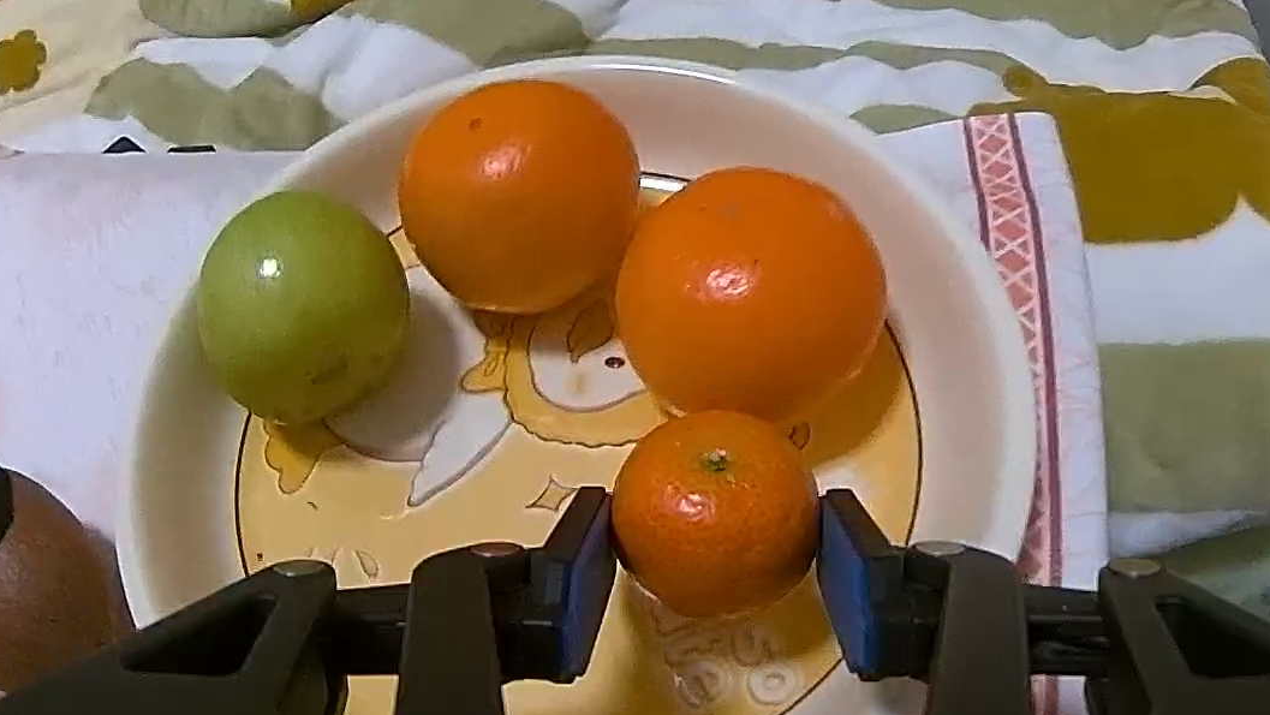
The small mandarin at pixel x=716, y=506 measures 3.1 cm across.
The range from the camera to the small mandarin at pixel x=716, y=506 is 12.9 cm.
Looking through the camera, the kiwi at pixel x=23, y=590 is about 14.8 cm away.
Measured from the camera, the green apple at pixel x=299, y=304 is 17.3 cm away.
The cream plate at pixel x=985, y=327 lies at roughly 18.4 cm from the camera.
